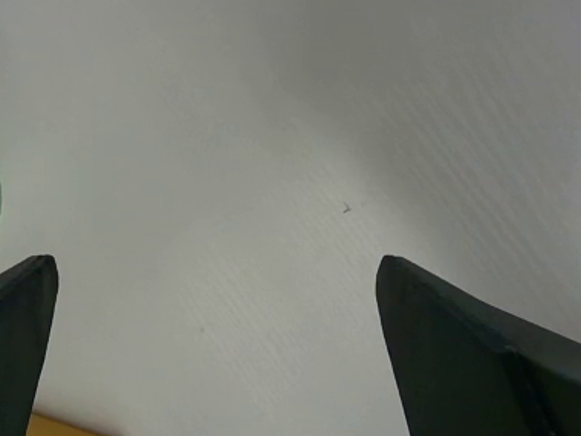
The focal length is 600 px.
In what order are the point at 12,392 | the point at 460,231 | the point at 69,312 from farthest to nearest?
the point at 69,312, the point at 460,231, the point at 12,392

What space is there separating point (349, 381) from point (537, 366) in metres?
0.248

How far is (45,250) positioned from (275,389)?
0.546 ft

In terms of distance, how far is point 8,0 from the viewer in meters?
0.308

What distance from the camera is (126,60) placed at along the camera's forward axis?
297 mm

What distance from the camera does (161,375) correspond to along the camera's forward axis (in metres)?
0.368

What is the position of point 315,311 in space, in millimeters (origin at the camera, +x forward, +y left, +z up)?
(313, -12, -48)

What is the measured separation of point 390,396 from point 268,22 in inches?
7.69

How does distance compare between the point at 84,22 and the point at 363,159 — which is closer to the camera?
the point at 363,159

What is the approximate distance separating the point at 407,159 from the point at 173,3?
131 mm

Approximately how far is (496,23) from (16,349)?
207 mm

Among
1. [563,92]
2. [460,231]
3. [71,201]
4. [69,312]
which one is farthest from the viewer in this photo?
[69,312]

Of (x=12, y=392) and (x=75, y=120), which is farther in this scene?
(x=75, y=120)

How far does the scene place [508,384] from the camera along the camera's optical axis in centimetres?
8.7

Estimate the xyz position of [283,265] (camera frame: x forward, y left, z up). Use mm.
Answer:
(309, 4, -24)

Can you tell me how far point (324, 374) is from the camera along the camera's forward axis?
0.325 m

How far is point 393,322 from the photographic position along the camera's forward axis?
140 mm

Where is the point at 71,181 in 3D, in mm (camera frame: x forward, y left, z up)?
(339, 128, 21)

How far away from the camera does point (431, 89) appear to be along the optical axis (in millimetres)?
254

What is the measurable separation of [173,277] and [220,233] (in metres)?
0.045

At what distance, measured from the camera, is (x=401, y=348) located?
0.135 m

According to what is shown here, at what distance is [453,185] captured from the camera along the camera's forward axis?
0.266 meters

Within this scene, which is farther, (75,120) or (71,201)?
(71,201)
